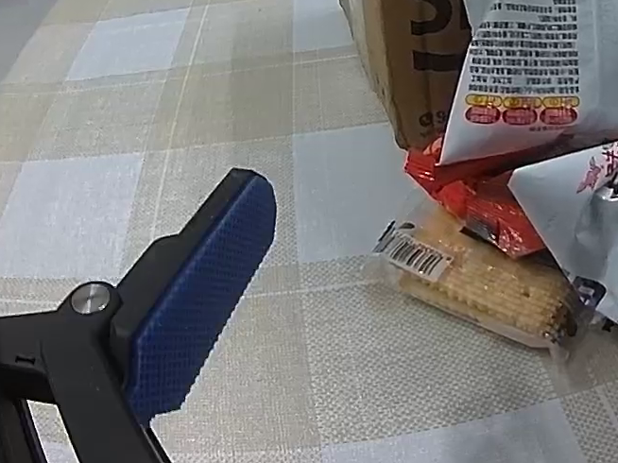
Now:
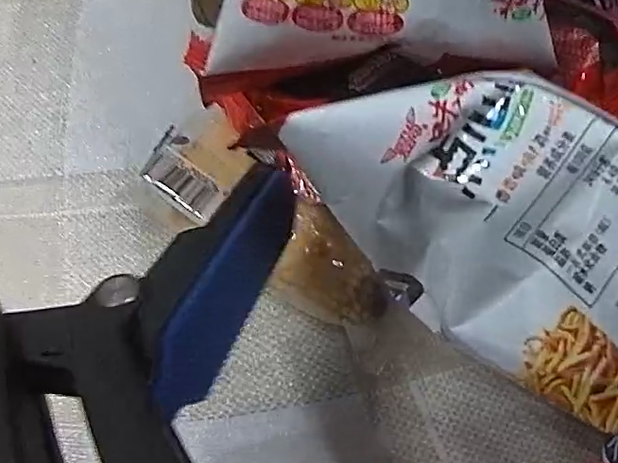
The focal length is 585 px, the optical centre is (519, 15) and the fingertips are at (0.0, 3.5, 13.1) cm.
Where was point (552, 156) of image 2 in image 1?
out of view
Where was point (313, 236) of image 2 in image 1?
[516, 284]
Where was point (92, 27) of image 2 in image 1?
[304, 158]
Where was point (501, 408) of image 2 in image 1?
out of view
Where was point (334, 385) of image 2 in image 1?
[536, 393]
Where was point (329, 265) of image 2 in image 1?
[531, 302]
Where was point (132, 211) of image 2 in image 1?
[363, 285]
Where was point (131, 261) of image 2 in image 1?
[368, 321]
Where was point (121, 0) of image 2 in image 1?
[326, 137]
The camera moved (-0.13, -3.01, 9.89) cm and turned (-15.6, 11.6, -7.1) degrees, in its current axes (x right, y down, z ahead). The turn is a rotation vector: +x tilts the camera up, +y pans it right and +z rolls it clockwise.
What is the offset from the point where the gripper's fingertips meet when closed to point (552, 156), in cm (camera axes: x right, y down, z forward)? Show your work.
Same point in image 1: out of view, so can't triangulate
Depth by eye ≈ 10.0 cm
Right of the camera = (x - centre x) * depth / focal length = (552 - 519) * 10.0 / 585 = 0.6 cm
Down from the camera = (y - centre y) * depth / focal length = (156 - 15) * 10.0 / 585 = 2.4 cm
Offset = (right, down, depth) - fingertips = (0.6, 2.4, 10.0) - (0.0, 3.5, 13.1) = (0.6, -1.1, -3.1) cm
Between the fingers? maybe
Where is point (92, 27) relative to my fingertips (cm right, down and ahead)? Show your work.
Same point in image 1: (304, 158)
Lens distortion: too large to triangulate
Depth by eye ≈ 16.3 cm
Right of the camera ≈ -14.8 cm
Down from the camera ≈ 0.4 cm
Offset = (right, down, depth) - fingertips = (-14.8, 0.4, 16.3) - (0.0, 3.5, 13.1) = (-14.8, -3.1, 3.2) cm
Between the fingers? no
